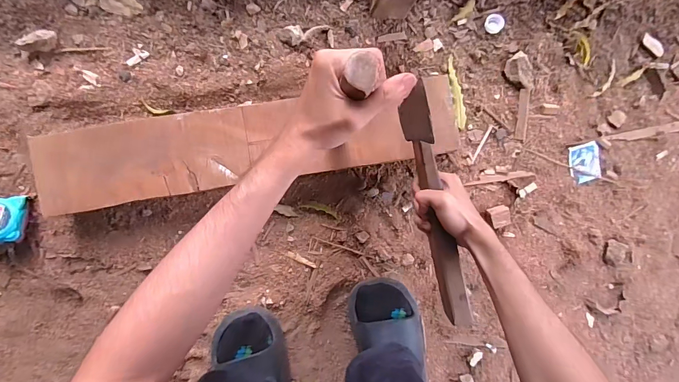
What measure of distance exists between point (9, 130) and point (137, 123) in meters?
0.213

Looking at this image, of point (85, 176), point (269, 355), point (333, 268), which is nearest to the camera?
point (85, 176)

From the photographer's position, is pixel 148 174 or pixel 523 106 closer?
pixel 148 174

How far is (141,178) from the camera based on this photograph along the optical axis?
19.85 inches

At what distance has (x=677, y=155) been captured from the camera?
0.647 metres

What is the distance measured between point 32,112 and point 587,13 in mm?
927

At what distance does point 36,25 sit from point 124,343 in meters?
0.560

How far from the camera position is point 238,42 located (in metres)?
0.572

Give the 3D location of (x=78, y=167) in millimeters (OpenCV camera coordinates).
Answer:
(-352, -32, 476)

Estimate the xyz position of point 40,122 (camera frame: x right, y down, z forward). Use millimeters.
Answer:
(-453, -104, 535)

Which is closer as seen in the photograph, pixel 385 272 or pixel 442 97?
pixel 442 97

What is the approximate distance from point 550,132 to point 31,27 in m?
0.864

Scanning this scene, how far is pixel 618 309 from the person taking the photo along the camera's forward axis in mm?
652

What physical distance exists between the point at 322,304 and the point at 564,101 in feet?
1.797

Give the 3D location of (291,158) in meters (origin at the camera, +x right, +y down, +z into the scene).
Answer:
(-0.045, -0.031, 0.334)

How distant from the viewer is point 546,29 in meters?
0.615

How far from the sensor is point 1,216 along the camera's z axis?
499 mm

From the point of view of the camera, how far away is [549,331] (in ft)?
1.198

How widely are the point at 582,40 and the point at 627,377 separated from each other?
62.6 centimetres

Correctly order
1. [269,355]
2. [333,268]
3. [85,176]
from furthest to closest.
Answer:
[333,268]
[269,355]
[85,176]

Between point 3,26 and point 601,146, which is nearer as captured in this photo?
point 3,26

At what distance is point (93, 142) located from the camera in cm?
48.2

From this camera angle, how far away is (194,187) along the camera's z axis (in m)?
0.510
